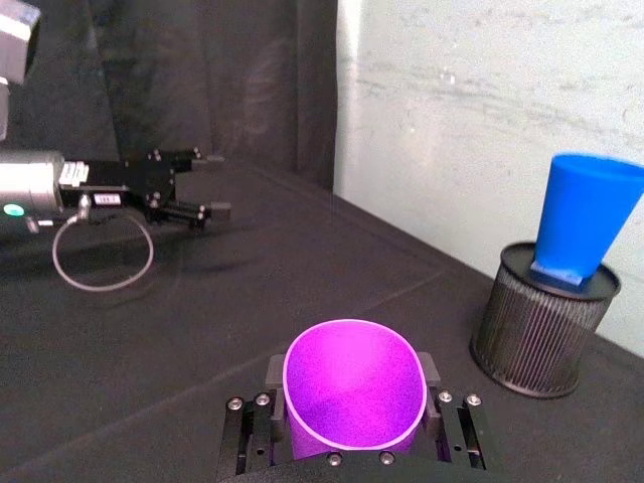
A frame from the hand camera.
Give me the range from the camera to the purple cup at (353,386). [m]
0.170m from the camera.
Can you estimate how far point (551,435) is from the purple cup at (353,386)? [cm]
Just about 20.5cm.
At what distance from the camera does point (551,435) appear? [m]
Maybe 0.284m.
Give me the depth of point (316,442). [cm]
Looks like 12.4cm.
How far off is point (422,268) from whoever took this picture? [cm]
48.5cm or so.
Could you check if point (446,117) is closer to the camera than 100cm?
Yes
